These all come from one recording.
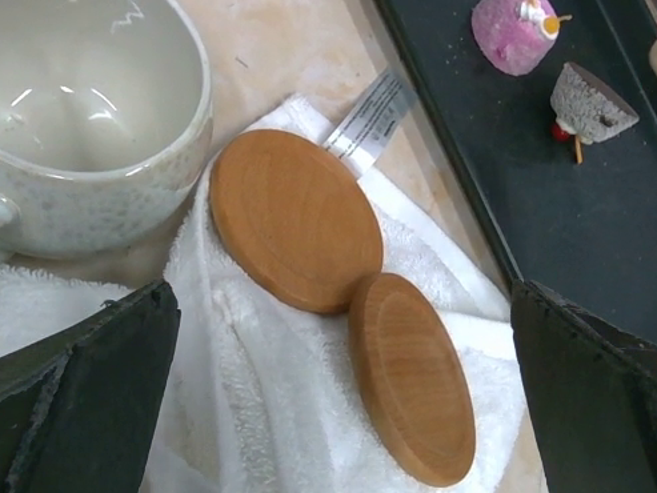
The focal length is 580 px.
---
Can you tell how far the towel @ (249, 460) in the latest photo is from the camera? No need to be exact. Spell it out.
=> seven inches
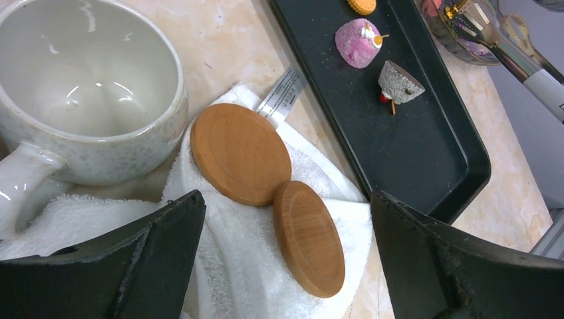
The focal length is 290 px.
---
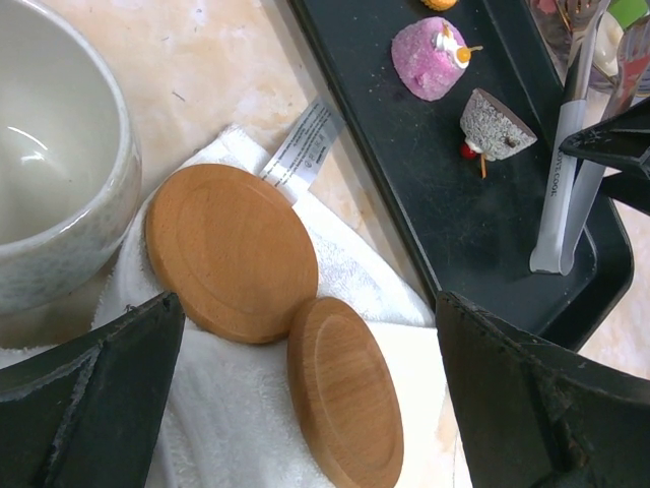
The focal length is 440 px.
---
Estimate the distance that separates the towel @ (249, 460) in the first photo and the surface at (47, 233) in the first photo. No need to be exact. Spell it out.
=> four inches
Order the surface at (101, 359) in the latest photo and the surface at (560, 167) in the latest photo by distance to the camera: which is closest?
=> the surface at (101, 359) in the latest photo
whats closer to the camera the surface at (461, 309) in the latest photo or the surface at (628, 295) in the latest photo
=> the surface at (461, 309) in the latest photo
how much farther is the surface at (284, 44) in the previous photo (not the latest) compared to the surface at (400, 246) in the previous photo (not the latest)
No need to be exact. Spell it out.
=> eight inches
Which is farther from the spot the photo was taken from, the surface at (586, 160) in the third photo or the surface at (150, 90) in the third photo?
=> the surface at (586, 160) in the third photo
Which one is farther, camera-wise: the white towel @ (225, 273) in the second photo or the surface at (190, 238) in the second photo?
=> the white towel @ (225, 273) in the second photo
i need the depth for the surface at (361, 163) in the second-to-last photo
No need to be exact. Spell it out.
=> twelve inches
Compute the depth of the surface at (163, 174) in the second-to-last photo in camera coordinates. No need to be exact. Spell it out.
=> eight inches
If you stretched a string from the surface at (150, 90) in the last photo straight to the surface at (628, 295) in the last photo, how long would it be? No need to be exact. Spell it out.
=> eighteen inches
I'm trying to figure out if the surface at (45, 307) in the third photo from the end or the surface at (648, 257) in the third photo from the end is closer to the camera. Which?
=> the surface at (45, 307) in the third photo from the end
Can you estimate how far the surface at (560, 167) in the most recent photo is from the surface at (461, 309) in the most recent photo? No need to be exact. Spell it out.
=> eleven inches
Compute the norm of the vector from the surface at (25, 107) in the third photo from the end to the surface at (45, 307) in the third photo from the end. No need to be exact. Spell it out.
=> four inches
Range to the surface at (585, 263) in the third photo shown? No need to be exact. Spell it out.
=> sixteen inches
